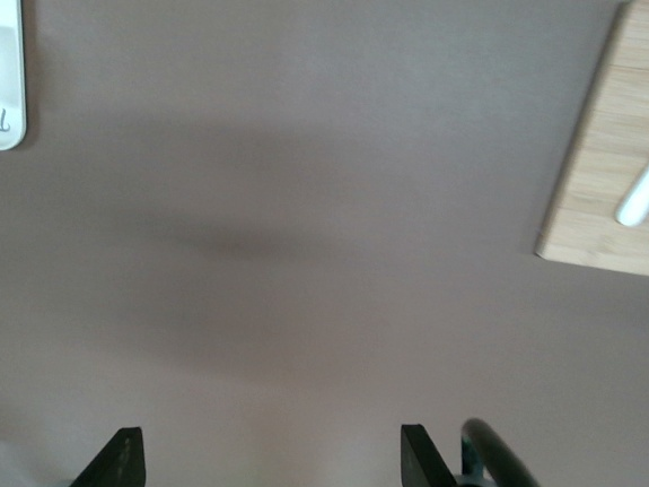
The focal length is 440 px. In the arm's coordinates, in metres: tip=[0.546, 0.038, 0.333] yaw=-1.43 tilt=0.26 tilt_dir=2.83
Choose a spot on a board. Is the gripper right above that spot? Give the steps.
Board: pixel (614, 168)
Spot straight below the gripper: (323, 222)
Error right in the image ≈ 0.282 m
Error up in the image ≈ 0.060 m
Image right, in the arm's axes = (cos(yaw), sin(yaw)) = (cos(-1.43), sin(-1.43)) = (0.140, -0.990)
Image up, in the arm's axes = (-sin(yaw), cos(yaw)) = (0.990, 0.140)
Move = error right × image right + error up × image up = 0.282 × (0.140, -0.990) + 0.060 × (0.990, 0.140) = (0.099, -0.271) m
Target = tip + move = (0.546, 0.038) + (0.099, -0.271) = (0.645, -0.233) m
Distance to move = √(0.099² + (-0.271)²) = 0.289 m
Lined up (within 0.02 m)? 0.289 ≥ 0.02, so no
